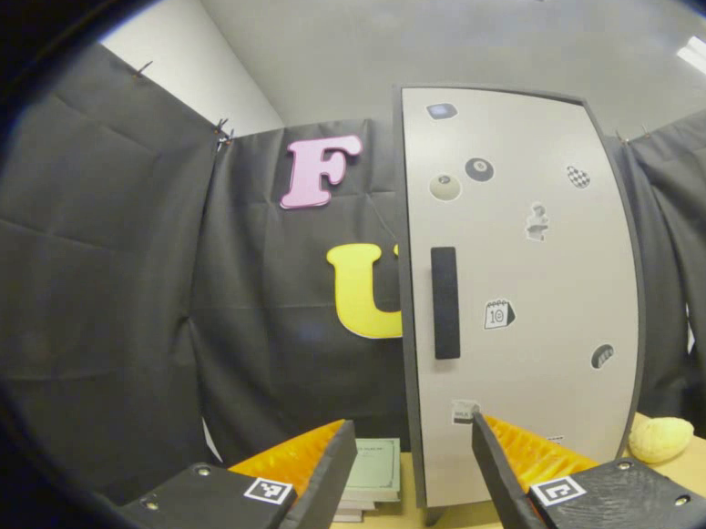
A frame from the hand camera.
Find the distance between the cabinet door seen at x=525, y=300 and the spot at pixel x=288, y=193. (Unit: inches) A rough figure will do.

approx. 37 inches

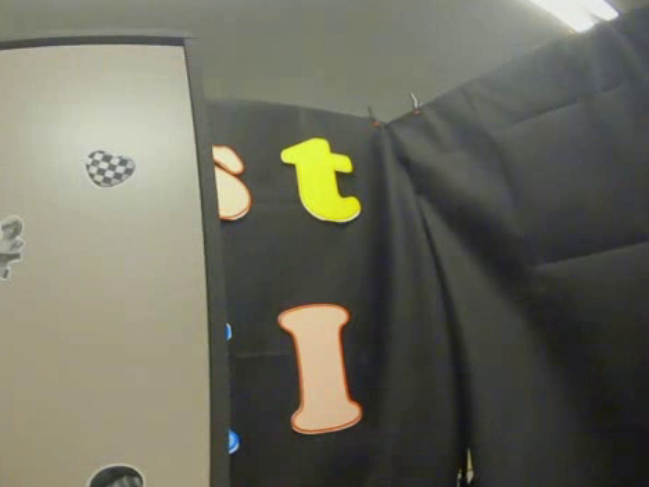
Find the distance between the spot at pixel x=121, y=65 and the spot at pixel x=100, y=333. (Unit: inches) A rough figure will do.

approx. 13 inches

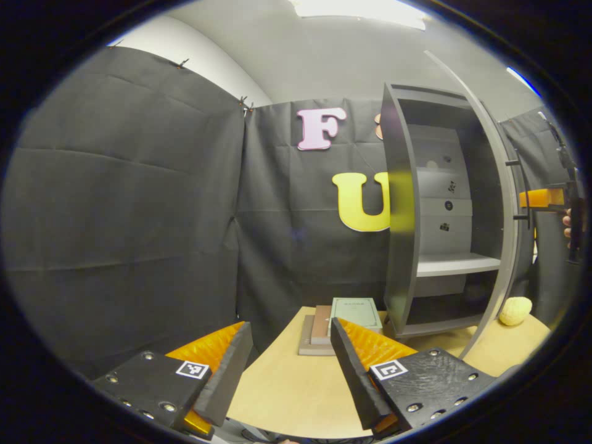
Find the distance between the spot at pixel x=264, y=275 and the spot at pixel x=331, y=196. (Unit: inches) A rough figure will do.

approx. 24 inches

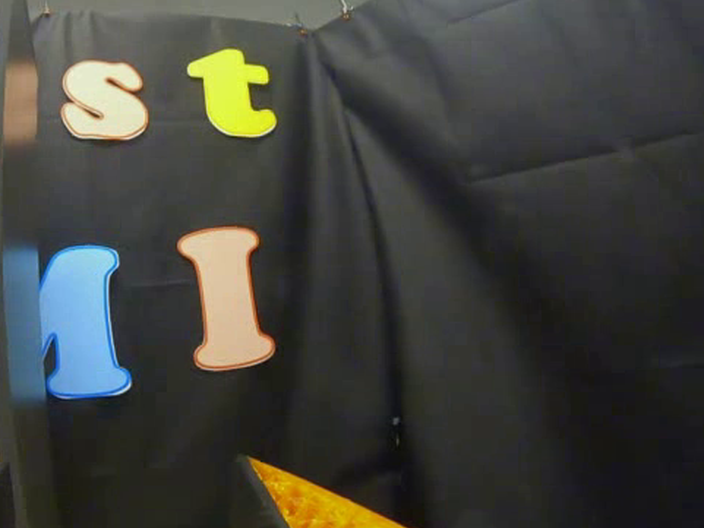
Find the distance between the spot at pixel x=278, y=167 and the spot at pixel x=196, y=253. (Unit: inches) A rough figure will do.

approx. 11 inches

